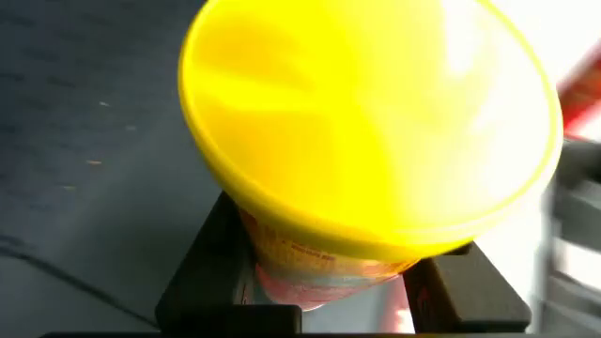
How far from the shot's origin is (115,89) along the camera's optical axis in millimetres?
301

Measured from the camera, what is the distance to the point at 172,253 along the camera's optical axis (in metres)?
0.26

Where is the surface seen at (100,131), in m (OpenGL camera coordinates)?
(-0.190, 0.041, -0.297)

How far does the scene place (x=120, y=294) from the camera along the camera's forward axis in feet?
0.79

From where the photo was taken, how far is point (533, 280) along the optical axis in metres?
0.40

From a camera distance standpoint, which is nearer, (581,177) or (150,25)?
(150,25)

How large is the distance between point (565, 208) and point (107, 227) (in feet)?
1.90

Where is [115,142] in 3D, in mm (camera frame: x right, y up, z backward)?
(-187, 34, -318)

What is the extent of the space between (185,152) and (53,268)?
0.476ft

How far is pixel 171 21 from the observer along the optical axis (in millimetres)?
341

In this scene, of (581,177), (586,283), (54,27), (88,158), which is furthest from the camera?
(581,177)

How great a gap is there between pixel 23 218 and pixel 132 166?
9.1 centimetres

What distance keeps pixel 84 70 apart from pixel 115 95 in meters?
0.04

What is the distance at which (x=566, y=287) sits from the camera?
0.39m

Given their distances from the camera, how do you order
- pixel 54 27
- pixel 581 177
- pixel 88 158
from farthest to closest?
pixel 581 177 > pixel 88 158 > pixel 54 27

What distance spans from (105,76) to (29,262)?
6.69 inches

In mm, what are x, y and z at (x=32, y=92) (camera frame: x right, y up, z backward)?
(-199, 62, -232)

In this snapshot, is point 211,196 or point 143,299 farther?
point 211,196

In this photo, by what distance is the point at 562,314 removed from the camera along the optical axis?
382mm

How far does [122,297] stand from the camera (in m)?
0.24

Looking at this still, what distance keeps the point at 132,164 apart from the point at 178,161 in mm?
44

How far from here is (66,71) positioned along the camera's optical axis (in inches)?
9.86

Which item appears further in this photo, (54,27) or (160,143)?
(160,143)
